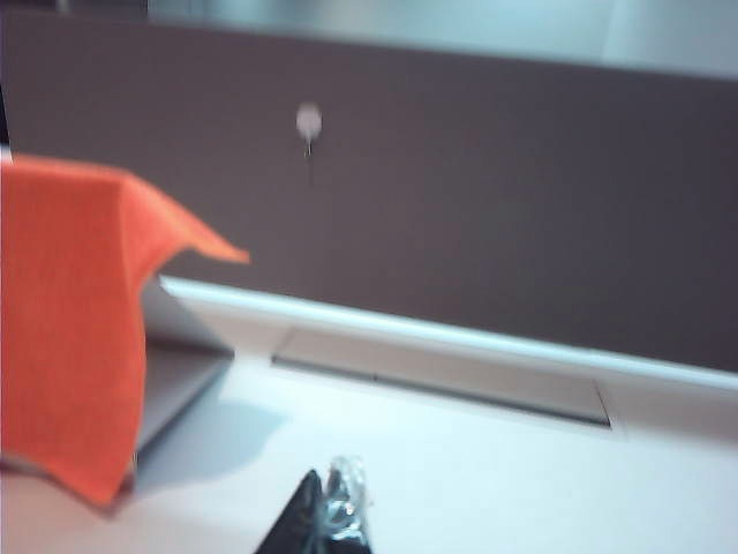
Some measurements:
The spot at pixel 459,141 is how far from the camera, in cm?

Depth: 59.0 centimeters.

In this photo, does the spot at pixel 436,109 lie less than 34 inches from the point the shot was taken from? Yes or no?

Yes

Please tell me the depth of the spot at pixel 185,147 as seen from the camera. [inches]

25.7 inches.

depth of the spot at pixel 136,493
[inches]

Maybe 15.7 inches.

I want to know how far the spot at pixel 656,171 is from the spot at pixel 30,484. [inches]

Around 25.4 inches.

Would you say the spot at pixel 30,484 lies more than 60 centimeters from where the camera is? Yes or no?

No

